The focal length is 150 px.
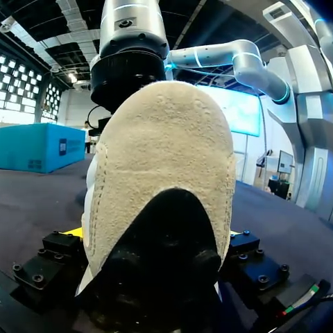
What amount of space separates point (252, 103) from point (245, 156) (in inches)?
57.34

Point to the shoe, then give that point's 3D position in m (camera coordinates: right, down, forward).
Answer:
(160, 174), at (-0.002, 0.003, 0.054)

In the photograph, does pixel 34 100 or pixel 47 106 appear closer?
pixel 34 100

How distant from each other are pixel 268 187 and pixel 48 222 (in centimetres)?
267.7

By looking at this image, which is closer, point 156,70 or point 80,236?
point 80,236

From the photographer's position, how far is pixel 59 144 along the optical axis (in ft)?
1.188

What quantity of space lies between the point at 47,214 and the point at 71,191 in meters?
0.094

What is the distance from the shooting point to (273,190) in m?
1.948

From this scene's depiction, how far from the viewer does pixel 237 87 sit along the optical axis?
3.584 metres

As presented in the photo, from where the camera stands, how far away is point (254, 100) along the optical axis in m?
1.729

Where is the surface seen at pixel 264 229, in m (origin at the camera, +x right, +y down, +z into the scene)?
(0.144, 0.090, 0.164)

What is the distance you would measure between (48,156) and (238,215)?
0.454 metres

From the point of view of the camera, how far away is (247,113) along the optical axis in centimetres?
178.5

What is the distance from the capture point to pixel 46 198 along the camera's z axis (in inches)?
6.75

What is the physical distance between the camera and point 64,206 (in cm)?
16.6

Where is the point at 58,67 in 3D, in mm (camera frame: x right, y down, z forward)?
(-3996, -3929, 3488)

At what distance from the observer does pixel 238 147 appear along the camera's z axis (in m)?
3.154

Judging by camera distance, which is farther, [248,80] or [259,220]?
[248,80]
